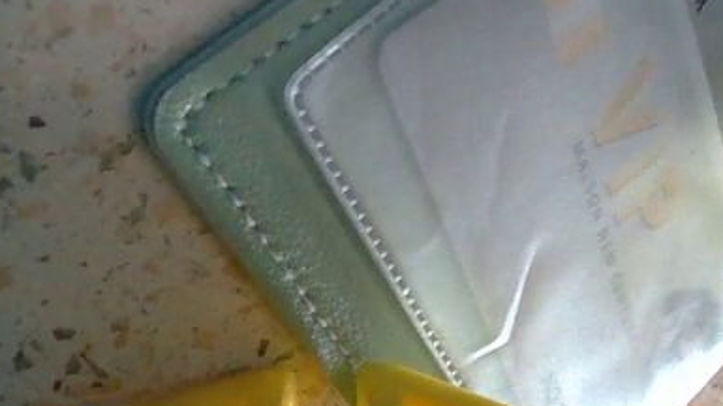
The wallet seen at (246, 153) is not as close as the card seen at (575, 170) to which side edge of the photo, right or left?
Right
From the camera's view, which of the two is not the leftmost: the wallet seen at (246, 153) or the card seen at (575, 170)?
The card
